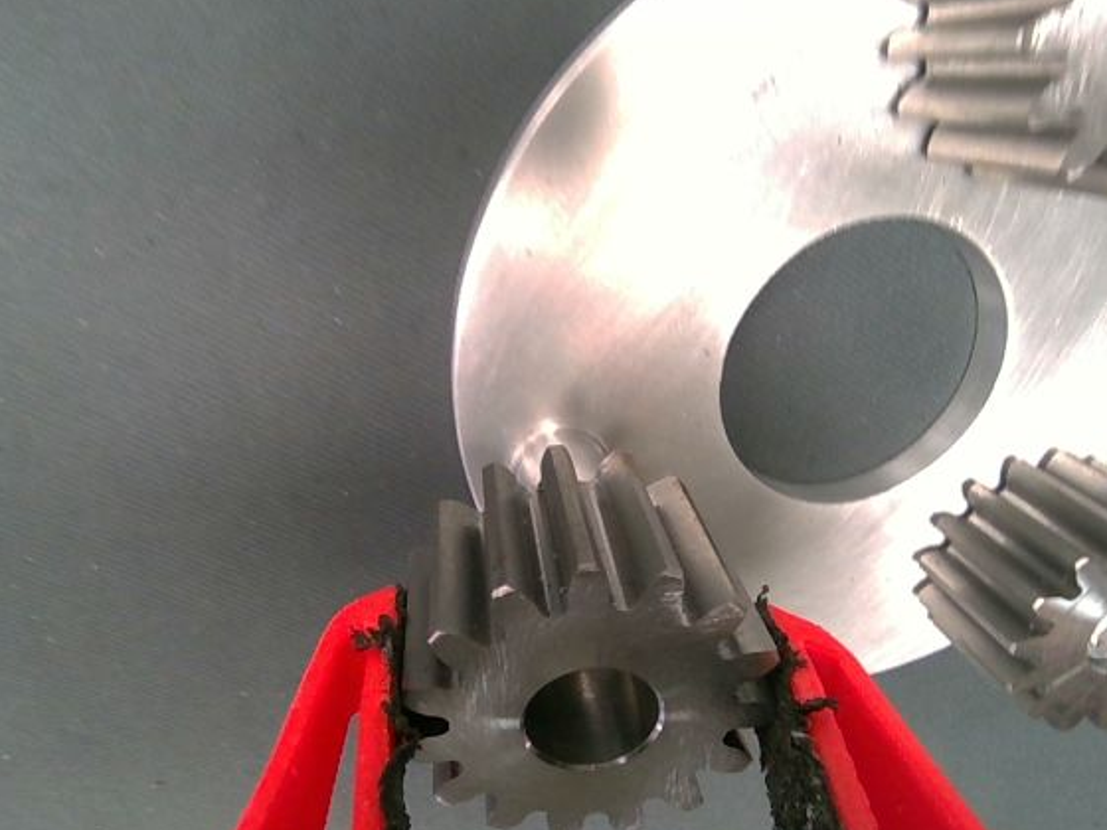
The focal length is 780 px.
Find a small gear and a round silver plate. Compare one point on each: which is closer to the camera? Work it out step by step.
Small gear: pixel (590, 655), depth ≈ 8.0 cm
Round silver plate: pixel (720, 131), depth ≈ 10.6 cm
Comparison: 8.0 < 10.6
Closer: small gear
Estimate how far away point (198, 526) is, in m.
0.136
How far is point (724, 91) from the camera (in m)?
0.103
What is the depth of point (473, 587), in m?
0.083
